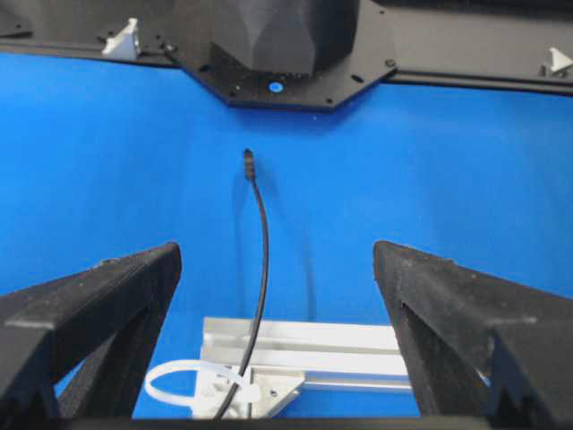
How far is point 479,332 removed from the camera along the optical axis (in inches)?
3.62

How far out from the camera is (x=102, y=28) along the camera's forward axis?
537 mm

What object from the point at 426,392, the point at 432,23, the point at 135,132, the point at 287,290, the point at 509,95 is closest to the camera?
the point at 426,392

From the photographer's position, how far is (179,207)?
41.4 cm

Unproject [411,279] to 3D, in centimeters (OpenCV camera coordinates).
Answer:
(2.7, 1.2, 12.4)

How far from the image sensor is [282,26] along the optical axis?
1.526 feet

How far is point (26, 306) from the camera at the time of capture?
0.10 m

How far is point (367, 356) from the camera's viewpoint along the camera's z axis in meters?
0.32

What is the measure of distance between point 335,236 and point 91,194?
17.6cm

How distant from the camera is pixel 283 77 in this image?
492 mm

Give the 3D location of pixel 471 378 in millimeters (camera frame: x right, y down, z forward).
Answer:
(39, 32, 120)

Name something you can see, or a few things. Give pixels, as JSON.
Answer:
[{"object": "wire", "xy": [265, 252]}]

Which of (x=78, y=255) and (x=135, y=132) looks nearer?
(x=78, y=255)

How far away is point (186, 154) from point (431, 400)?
0.36m

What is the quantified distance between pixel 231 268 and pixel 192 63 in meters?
0.20

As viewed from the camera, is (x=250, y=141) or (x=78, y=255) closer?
(x=78, y=255)

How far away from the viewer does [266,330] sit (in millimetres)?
326

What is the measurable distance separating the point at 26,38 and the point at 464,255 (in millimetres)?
418
